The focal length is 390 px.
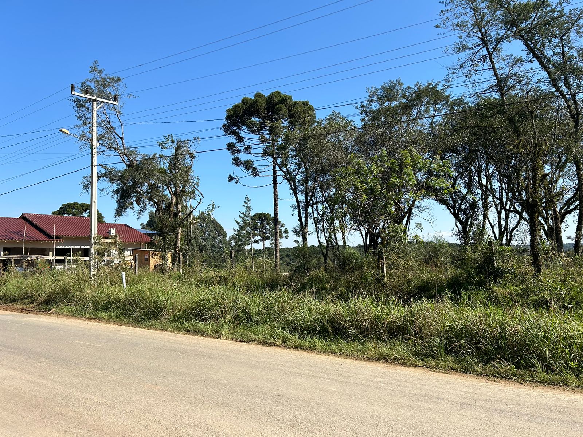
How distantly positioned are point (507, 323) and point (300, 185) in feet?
59.7

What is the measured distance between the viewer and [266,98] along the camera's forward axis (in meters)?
27.7

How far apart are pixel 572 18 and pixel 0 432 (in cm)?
1788

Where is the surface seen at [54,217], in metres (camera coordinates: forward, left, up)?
(36.91, 22.31, 0.05)

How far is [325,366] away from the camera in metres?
6.36

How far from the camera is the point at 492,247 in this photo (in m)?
10.4

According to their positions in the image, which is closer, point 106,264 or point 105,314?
point 105,314

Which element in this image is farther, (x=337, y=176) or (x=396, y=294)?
(x=337, y=176)

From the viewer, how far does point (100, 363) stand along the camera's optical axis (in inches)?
256

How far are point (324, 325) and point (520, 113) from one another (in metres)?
8.92

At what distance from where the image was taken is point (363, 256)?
13500mm

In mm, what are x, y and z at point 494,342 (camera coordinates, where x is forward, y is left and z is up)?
(6410, -3315, -2029)

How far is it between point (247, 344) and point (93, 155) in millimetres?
13564

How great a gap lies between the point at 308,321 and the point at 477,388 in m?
3.88

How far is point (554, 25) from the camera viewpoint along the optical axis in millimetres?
13148

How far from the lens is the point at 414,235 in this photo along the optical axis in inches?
402

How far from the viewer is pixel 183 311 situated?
10453 millimetres

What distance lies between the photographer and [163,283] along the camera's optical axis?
530 inches

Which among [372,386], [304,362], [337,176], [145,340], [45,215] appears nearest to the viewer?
[372,386]

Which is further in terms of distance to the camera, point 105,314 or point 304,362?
point 105,314

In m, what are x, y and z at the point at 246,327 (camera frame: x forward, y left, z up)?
(9.11, 1.05, -2.54)

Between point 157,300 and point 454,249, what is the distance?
42.5 feet

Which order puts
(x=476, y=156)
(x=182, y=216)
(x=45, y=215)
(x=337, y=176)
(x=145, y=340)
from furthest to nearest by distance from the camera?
(x=45, y=215) → (x=182, y=216) → (x=476, y=156) → (x=337, y=176) → (x=145, y=340)
